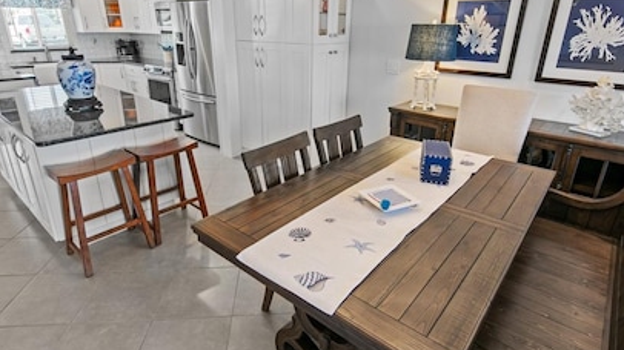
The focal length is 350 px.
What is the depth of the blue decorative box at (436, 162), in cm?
172.9
